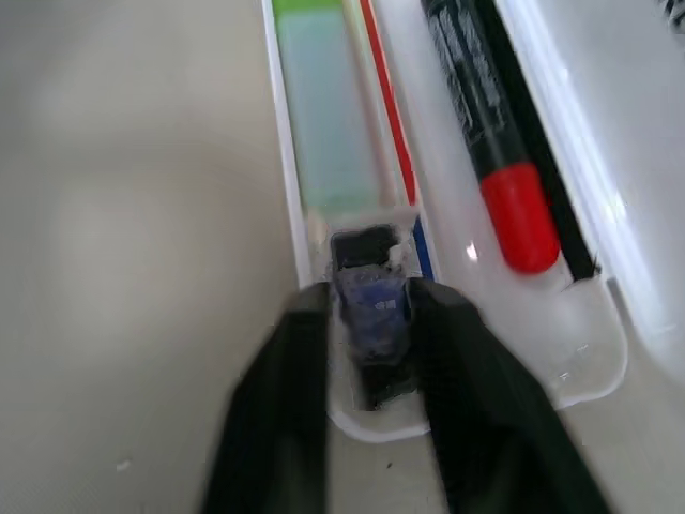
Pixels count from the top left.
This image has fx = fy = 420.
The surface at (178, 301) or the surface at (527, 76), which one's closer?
the surface at (178, 301)
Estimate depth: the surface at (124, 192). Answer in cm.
14.1cm
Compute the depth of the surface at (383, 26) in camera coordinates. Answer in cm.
15.8cm
